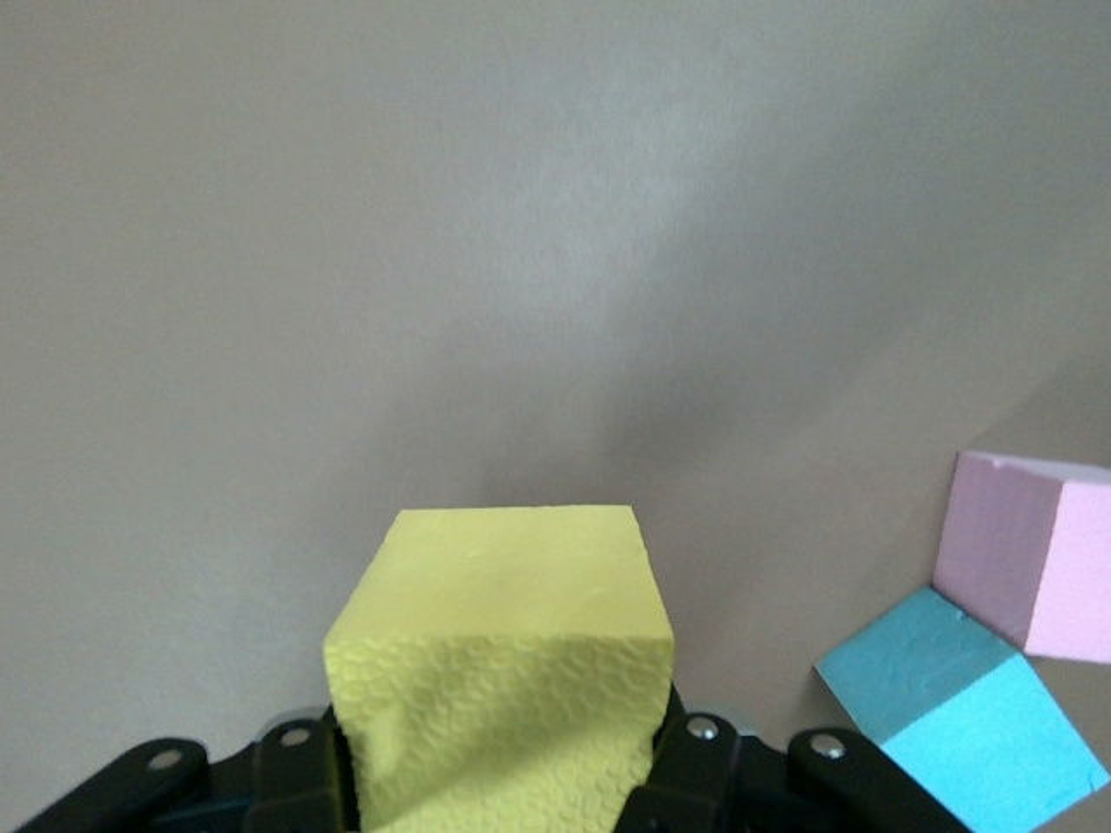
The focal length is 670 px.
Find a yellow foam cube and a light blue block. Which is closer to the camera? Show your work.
Yellow foam cube: at (499, 649), depth: about 11.2 cm
Light blue block: at (943, 695), depth: about 23.2 cm
Depths: 11.2 < 23.2
Closer: yellow foam cube
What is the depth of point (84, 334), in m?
0.271
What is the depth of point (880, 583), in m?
0.282
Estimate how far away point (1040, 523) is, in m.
0.222
